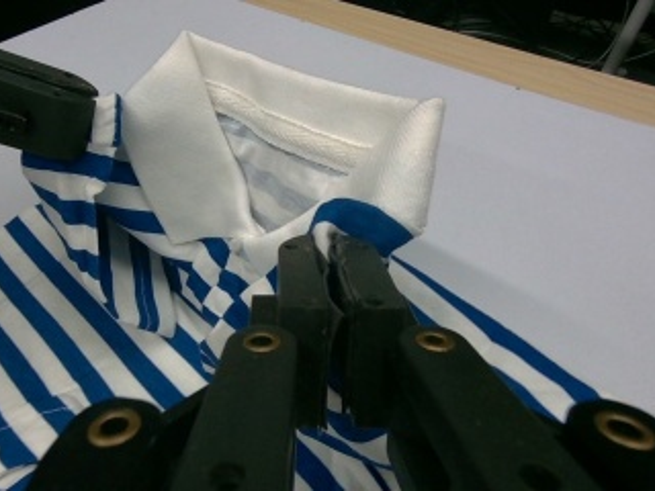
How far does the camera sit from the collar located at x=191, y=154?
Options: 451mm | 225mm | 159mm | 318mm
159mm
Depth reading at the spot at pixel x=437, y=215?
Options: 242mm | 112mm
242mm
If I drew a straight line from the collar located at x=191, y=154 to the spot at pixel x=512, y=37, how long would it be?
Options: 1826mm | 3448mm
1826mm
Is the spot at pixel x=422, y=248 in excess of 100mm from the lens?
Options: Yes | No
Yes
